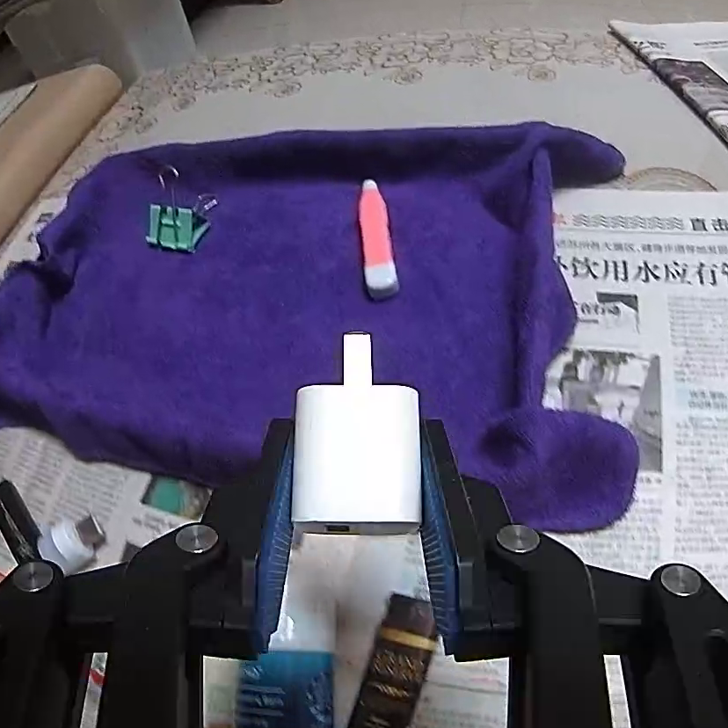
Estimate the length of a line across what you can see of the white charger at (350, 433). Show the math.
Real size ≈ 2.4 cm
Opposite edges: (294, 433), (419, 433)
Apparent size = 419 - 294 = 125 px
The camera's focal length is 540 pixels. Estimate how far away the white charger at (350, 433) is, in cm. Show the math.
Depth = focal length · real size / apparent size = 540 · 2.4 / 125 = 10.4 cm
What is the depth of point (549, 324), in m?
0.213
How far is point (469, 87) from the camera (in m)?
0.401
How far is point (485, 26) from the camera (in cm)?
135.5
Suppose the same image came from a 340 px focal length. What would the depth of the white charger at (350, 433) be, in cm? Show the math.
Depth = focal length · real size / apparent size = 340 · 2.4 / 125 = 6.5 cm
